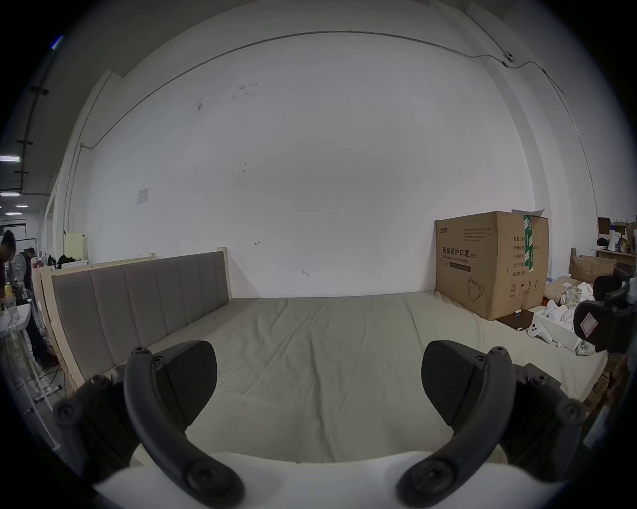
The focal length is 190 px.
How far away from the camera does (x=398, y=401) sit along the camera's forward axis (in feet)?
1.08

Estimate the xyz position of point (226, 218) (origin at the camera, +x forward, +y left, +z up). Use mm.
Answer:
(1274, 682, 275)

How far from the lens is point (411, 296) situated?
1.09 meters

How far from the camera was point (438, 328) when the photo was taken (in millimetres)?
644

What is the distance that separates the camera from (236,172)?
1.24 meters

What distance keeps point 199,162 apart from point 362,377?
5.801 ft

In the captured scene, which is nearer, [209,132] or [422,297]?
[422,297]

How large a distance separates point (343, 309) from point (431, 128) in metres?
1.49

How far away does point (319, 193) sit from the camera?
121.2 cm

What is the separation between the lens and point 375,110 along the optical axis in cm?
112.2

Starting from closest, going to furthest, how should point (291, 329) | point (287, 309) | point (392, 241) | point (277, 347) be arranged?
1. point (277, 347)
2. point (291, 329)
3. point (287, 309)
4. point (392, 241)

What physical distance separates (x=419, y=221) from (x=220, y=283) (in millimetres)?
1414

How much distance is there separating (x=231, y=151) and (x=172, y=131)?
0.89 metres

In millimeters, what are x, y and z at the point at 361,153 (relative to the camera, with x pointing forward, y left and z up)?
(1164, -294, 701)

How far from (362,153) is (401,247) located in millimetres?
697

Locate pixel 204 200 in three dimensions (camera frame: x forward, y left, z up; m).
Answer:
(1.272, 0.898, 0.433)

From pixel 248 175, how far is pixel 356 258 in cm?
97.1

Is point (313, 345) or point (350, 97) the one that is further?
point (350, 97)

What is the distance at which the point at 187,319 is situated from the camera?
794 mm

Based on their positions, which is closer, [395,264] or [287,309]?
[287,309]

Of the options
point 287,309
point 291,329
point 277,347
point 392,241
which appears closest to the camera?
point 277,347

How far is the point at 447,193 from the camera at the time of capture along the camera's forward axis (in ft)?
3.69

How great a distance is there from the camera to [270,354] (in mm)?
580
